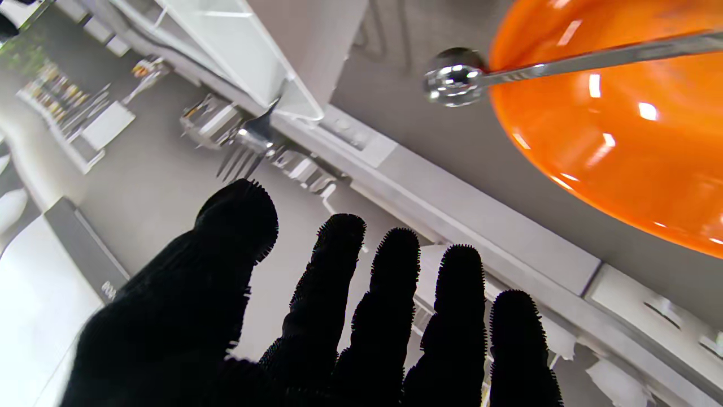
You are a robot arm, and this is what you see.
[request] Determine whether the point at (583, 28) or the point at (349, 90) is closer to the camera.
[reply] The point at (583, 28)
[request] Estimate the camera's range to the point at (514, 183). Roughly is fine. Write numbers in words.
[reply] Thirty-five centimetres
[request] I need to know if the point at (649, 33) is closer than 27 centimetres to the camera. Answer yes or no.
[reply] Yes
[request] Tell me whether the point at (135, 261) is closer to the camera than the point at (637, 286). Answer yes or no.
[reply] No
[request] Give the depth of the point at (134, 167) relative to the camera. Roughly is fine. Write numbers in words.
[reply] Fifty-six centimetres
